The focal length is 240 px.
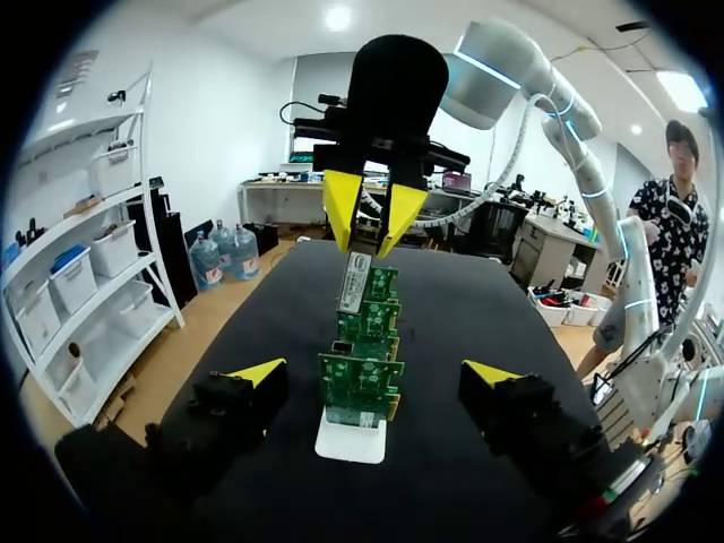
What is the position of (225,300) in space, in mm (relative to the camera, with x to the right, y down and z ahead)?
(-1152, 186, 1603)

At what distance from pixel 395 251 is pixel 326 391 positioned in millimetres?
594

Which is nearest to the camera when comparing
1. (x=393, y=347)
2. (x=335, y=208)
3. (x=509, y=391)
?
(x=509, y=391)

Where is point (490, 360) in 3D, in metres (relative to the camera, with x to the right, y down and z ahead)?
(0.206, 0.147, 0.364)

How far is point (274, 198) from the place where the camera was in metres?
3.198

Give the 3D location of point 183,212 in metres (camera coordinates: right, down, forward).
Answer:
(-1.732, -0.591, 1.614)

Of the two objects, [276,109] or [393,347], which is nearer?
[393,347]

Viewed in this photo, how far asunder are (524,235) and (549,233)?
1.097 ft

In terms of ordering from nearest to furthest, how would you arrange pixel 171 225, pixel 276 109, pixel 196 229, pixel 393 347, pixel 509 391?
1. pixel 509 391
2. pixel 393 347
3. pixel 171 225
4. pixel 196 229
5. pixel 276 109

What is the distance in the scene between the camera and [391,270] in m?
0.305

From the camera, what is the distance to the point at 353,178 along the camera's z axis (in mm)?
159

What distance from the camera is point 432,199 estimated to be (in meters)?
2.754

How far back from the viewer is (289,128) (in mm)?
2881

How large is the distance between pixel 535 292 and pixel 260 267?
2.493m

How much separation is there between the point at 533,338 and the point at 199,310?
1.956 metres

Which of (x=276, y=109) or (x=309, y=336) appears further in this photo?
(x=276, y=109)

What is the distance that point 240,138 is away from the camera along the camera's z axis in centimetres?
210.7

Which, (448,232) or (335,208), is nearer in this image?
(335,208)

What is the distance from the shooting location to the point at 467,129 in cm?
245.5

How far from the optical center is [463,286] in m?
0.584

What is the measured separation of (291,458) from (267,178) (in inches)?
114.78

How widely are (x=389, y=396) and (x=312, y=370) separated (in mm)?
175

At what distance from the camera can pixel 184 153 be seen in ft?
4.636
